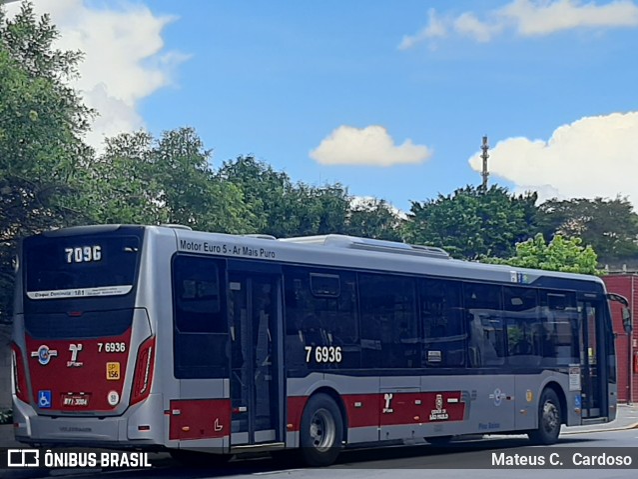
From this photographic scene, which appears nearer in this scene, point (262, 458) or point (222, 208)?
point (262, 458)

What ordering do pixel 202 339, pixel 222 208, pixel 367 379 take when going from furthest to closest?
pixel 222 208
pixel 367 379
pixel 202 339

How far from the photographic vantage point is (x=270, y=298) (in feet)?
55.7

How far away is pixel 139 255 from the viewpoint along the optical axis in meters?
15.1

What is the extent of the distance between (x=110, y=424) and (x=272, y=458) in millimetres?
5119

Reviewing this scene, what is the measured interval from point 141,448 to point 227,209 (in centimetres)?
1511

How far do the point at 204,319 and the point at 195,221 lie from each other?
13.5m

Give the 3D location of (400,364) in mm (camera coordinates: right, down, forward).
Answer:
(1408, 2147, 19187)

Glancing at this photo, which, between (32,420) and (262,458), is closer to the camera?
(32,420)

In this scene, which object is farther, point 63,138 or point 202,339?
point 63,138

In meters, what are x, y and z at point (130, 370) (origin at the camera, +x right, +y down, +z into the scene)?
(-2.51, 1.74, 14.86)

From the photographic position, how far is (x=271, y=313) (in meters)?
16.9

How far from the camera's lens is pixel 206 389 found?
15516 mm

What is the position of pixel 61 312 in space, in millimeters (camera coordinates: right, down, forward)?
(-3644, 1031, 15783)

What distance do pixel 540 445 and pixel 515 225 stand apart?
56.6 m

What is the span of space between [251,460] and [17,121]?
695 centimetres

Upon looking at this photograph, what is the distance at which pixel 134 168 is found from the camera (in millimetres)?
29362

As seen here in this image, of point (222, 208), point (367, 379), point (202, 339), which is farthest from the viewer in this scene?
point (222, 208)

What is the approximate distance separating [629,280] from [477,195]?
35.6 metres

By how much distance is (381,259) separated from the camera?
19218 millimetres

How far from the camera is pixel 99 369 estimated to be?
15.2 meters

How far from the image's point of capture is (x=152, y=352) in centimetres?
1483

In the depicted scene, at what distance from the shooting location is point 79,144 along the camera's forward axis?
773 inches
